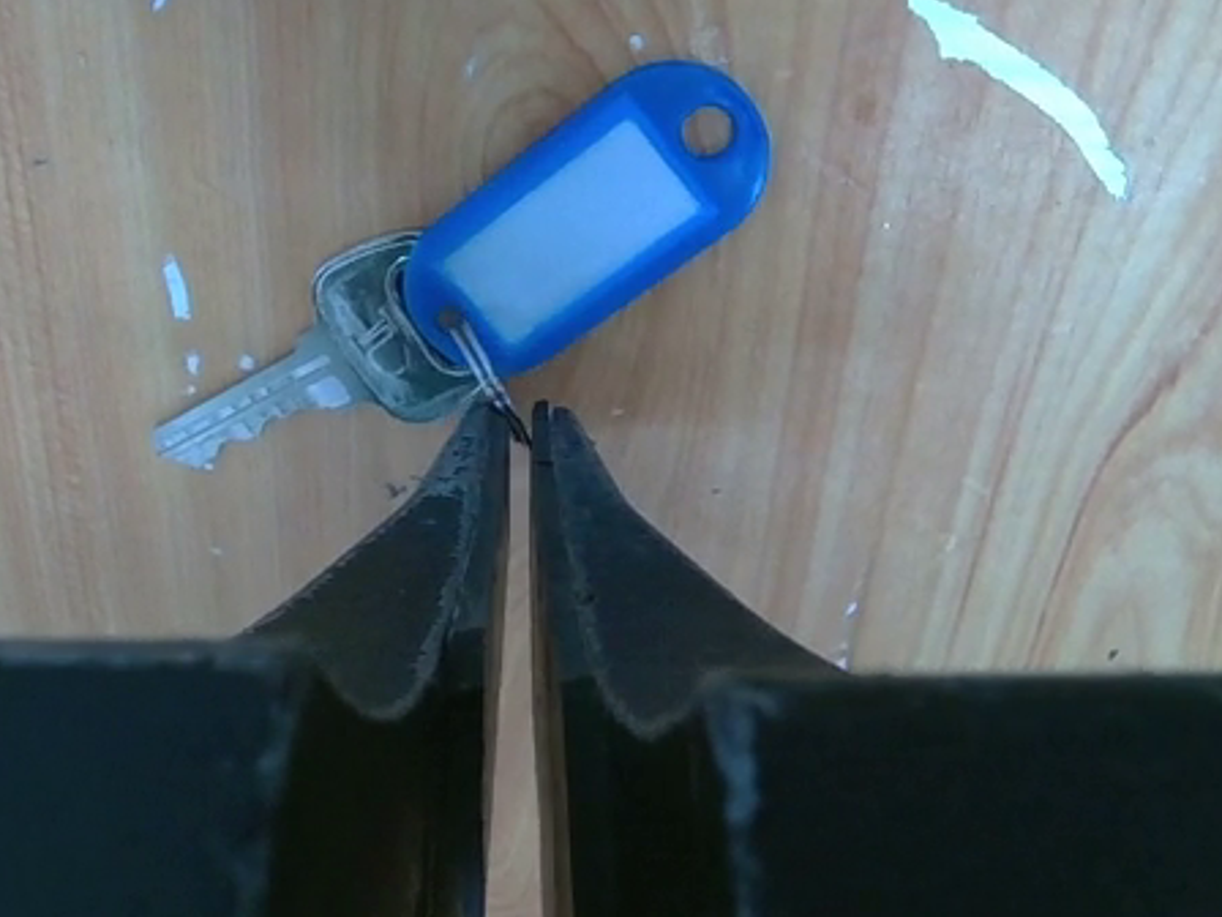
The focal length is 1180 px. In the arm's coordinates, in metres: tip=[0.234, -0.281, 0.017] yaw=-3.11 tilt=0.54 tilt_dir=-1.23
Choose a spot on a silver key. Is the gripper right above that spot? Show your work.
Silver key: at (361, 358)
Going straight down, the gripper lands at: (528, 406)
Gap right in the picture ~ -0.022 m
Gap up in the picture ~ 0.007 m
Picture right, in the arm's axes = (cos(yaw), sin(yaw)) = (cos(-3.11), sin(-3.11)) = (-1.000, -0.032)
Picture up, in the arm's axes = (-sin(yaw), cos(yaw)) = (0.032, -1.000)
Move = gap right * picture right + gap up * picture up = -0.022 * (-1.000, -0.032) + 0.007 * (0.032, -1.000) = (0.022, -0.006) m
Target = tip + move = (0.234, -0.281) + (0.022, -0.006) = (0.256, -0.287) m
Distance to move = sqrt(0.022**2 + (-0.006)**2) = 0.023 m
Lined up (within 0.02 m)? 0.023 >= 0.02, so no
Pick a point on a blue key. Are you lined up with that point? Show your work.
Blue key: at (609, 203)
Going straight down, the gripper lands at: (528, 406)
Gap right in the picture ~ 0.010 m
Gap up in the picture ~ 0.030 m
Picture right, in the arm's axes = (cos(yaw), sin(yaw)) = (cos(-3.11), sin(-3.11)) = (-1.000, -0.032)
Picture up, in the arm's axes = (-sin(yaw), cos(yaw)) = (0.032, -1.000)
Move = gap right * picture right + gap up * picture up = 0.010 * (-1.000, -0.032) + 0.030 * (0.032, -1.000) = (-0.009, -0.030) m
Target = tip + move = (0.234, -0.281) + (-0.009, -0.030) = (0.225, -0.311) m
Distance to move = sqrt((-0.009)**2 + (-0.030)**2) = 0.031 m
Lined up (within 0.02 m)? 0.031 >= 0.02, so no
